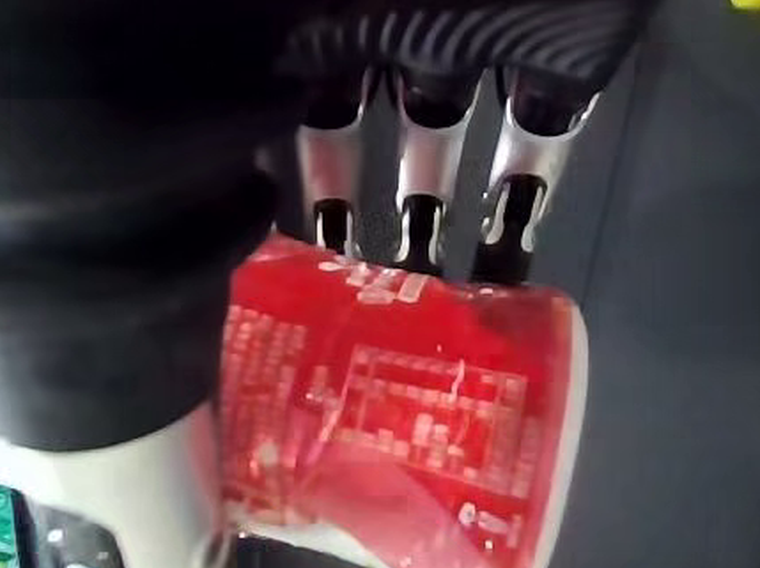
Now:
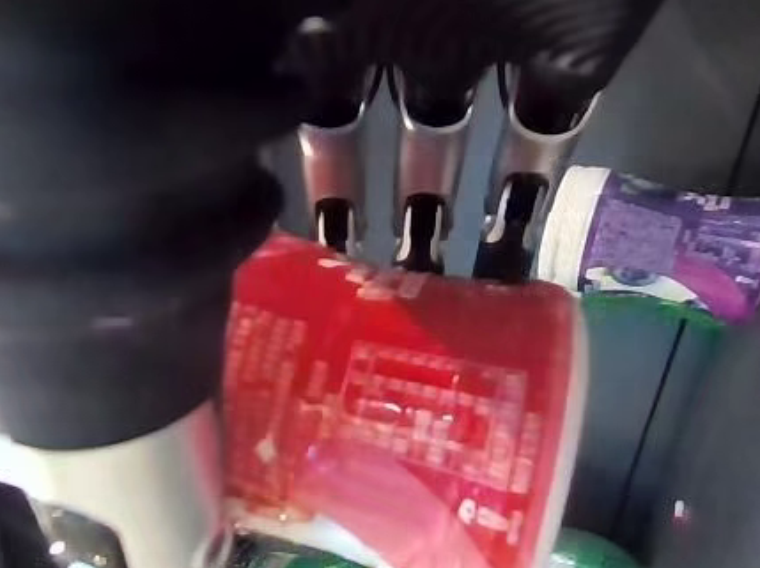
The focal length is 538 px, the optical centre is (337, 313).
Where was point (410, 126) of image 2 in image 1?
on the gripper
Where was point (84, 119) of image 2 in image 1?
on the gripper
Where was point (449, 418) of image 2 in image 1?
moved
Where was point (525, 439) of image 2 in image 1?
moved
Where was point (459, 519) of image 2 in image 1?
moved
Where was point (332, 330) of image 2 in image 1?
moved
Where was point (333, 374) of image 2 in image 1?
moved
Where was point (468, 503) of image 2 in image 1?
moved
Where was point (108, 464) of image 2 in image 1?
on the gripper
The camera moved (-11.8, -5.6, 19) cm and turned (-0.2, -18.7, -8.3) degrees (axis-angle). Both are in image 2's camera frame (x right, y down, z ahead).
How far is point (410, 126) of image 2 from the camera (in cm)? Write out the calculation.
Same point in image 1: it moves with the camera, so can't triangulate
Depth by eye: about 11.1 cm
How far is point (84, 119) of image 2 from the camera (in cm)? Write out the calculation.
Same point in image 1: it moves with the camera, so can't triangulate
Depth by eye: about 4.2 cm
